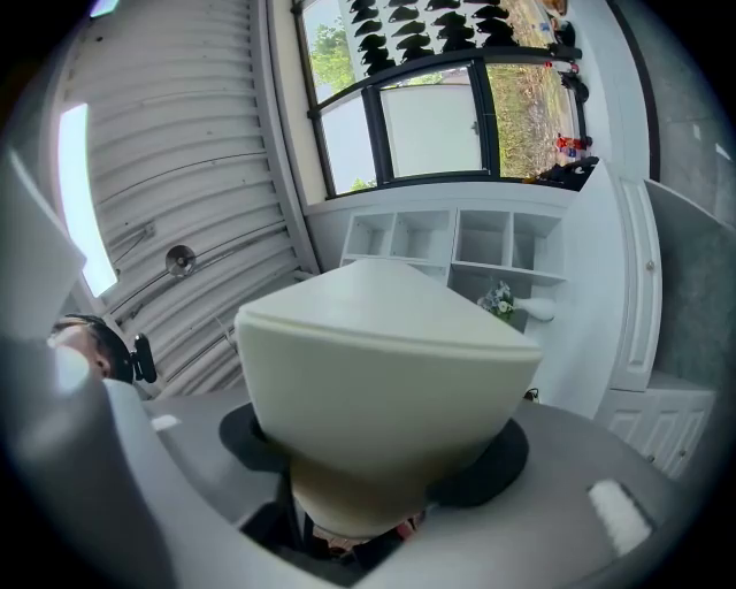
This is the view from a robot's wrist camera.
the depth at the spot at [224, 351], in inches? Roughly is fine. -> The depth is 39 inches.
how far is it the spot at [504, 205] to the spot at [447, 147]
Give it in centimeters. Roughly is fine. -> Straight line: 66 centimeters.
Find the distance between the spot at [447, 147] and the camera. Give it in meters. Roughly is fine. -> 0.98 meters, roughly.
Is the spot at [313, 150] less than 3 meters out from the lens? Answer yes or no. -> Yes
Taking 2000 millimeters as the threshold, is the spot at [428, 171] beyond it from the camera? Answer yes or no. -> No
